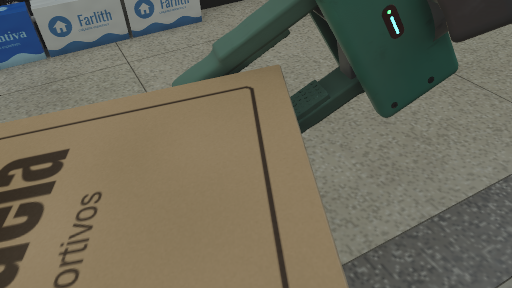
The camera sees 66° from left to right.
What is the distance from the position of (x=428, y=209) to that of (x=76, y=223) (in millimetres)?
888

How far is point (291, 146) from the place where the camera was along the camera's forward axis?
14.8 centimetres

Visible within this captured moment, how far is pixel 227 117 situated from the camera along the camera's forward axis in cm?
17.1

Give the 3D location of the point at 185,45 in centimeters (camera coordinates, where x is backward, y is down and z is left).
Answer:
(-162.7, -41.0, 29.3)

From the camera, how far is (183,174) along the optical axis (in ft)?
0.484

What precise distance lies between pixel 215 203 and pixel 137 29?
1.721 meters

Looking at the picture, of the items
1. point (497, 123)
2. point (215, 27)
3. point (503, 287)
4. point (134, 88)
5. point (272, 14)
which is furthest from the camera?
point (215, 27)

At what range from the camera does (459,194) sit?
3.023 ft

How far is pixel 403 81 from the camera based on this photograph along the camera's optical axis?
0.220 metres

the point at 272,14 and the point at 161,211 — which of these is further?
the point at 272,14

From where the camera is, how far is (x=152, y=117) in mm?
182

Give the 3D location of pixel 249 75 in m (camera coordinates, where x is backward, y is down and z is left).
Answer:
(-0.195, -0.034, 0.003)

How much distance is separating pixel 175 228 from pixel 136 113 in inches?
3.10

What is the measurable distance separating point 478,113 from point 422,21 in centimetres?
112.5

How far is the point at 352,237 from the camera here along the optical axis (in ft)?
2.755

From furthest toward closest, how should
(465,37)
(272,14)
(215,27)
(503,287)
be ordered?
(215,27)
(503,287)
(272,14)
(465,37)

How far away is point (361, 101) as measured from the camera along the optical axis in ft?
4.083

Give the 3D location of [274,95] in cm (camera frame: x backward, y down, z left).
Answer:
(-17.7, -2.2, -0.8)

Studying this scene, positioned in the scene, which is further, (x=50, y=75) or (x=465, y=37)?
(x=50, y=75)

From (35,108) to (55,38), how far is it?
0.407m

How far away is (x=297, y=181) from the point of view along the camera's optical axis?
0.440 ft

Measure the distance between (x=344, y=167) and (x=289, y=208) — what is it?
912 millimetres

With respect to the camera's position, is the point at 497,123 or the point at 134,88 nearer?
the point at 497,123
